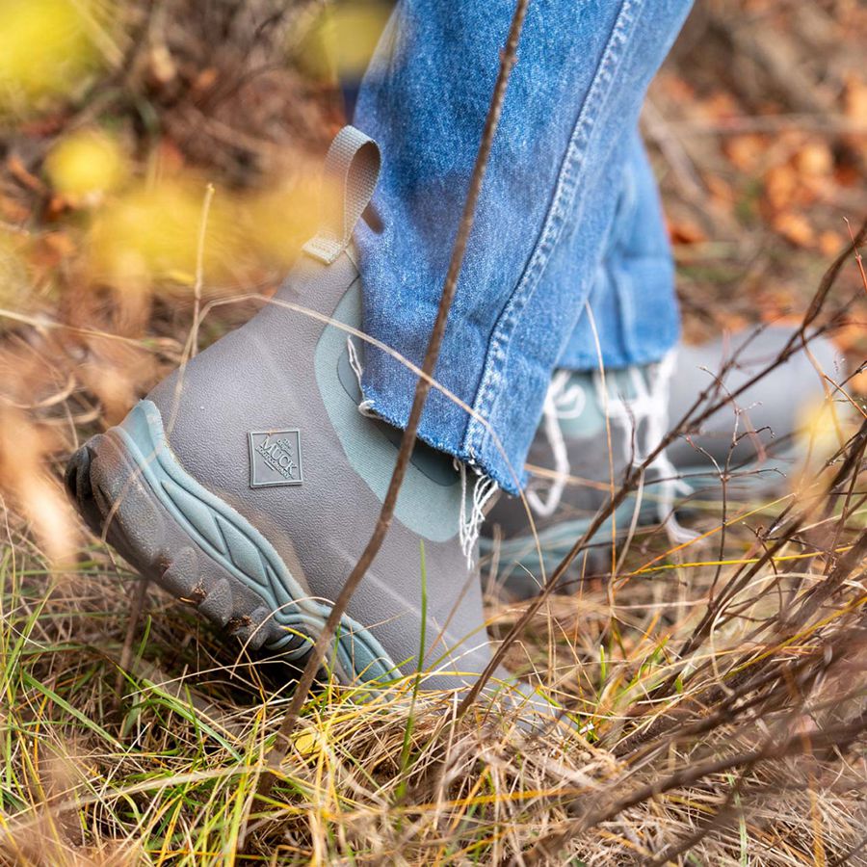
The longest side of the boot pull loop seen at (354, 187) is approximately 6.8 cm.
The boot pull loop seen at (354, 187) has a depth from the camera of 68.7 cm.
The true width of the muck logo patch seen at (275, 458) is 2.6 cm.
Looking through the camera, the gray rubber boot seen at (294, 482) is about 67.5 cm away.
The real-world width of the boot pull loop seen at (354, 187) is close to 2.3 cm.
